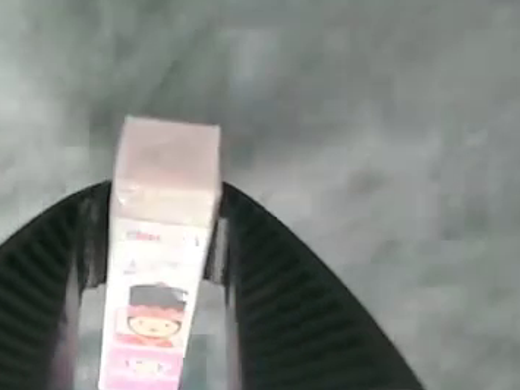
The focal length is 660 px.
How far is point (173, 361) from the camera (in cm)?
13.2
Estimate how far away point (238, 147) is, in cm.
12.7
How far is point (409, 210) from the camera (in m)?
0.134
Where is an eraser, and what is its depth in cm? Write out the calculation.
Pixel: (161, 254)
Edge pixels: (109, 253), (205, 264)
Apparent size = sqrt((205 - 109)^2 + (264 - 253)^2) = 97 px
True size ≈ 1.7 cm
Distance from the camera = focal length * true size / apparent size = 660 * 1.7 / 97 = 11.6 cm
